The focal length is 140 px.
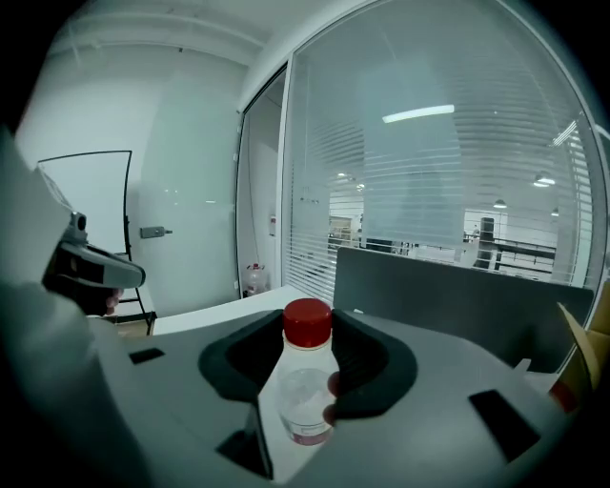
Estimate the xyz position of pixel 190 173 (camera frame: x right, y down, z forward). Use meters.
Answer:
(-1.092, -0.612, 1.060)

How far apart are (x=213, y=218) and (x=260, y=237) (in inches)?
27.43

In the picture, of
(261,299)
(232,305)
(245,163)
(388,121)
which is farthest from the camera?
(245,163)

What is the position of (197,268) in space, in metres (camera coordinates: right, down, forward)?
(-1.062, 0.286, 1.192)

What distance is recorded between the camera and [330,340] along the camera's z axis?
3.62 inches

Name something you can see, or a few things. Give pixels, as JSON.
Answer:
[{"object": "clear plastic bottle", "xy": [306, 385]}]

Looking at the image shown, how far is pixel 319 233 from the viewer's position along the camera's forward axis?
0.616 m

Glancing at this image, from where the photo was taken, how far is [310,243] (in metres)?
0.652

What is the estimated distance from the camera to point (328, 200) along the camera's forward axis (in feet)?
1.889

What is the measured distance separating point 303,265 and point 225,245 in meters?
1.099

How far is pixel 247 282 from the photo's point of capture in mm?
1659

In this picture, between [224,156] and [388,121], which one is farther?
[224,156]

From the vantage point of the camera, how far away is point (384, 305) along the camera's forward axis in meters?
0.364

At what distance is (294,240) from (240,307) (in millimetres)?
396

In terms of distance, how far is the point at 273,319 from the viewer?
0.083 m

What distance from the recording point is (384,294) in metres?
0.364

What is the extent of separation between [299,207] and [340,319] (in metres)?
0.645

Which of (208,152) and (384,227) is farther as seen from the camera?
(208,152)
